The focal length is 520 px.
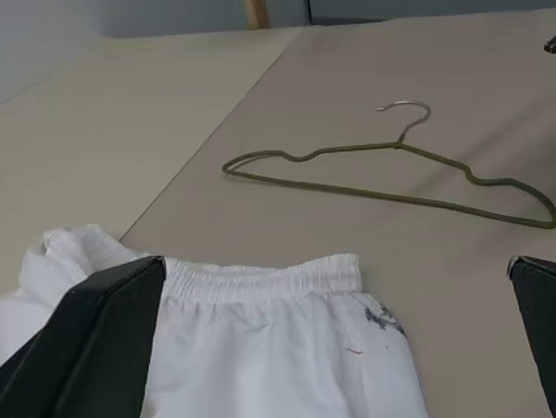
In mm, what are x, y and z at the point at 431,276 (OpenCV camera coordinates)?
(94, 41, 317)

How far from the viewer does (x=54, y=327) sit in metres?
0.070

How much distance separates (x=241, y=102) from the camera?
605 millimetres

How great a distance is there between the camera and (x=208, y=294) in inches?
12.83

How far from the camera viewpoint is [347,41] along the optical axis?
2.350ft

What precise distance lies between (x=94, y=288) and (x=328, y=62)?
62.4cm

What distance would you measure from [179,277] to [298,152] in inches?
7.39

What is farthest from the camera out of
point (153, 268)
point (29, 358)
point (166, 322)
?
point (166, 322)

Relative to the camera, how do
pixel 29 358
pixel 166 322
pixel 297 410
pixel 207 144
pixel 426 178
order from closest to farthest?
pixel 29 358 < pixel 297 410 < pixel 166 322 < pixel 426 178 < pixel 207 144

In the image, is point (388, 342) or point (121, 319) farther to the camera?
point (388, 342)

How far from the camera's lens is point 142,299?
0.297 feet

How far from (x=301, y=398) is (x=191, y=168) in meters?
0.289

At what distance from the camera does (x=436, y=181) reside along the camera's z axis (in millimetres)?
401

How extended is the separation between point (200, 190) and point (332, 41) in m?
0.374

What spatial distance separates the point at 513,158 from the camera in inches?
16.12

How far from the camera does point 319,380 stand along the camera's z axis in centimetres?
26.0

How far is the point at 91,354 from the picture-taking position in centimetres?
6.6

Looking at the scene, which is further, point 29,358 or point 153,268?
point 153,268

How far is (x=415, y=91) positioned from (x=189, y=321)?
1.180ft

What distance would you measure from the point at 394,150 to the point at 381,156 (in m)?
0.013

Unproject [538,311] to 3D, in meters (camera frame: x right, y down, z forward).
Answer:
(0.047, 0.019, 0.092)

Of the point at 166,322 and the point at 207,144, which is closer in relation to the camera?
the point at 166,322

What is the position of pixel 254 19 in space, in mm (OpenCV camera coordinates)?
(-37, -302, 846)
